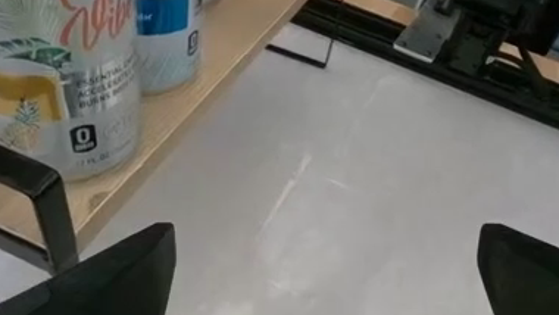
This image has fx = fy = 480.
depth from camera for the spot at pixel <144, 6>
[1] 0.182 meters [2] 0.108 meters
[1] 0.182 meters
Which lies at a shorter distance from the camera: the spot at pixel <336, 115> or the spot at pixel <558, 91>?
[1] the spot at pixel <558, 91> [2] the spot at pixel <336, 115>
[2] the spot at pixel <336, 115>
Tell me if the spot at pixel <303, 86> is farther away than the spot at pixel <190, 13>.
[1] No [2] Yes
[2] Yes
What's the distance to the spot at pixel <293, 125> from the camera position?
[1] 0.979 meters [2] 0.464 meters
[2] 0.464 meters
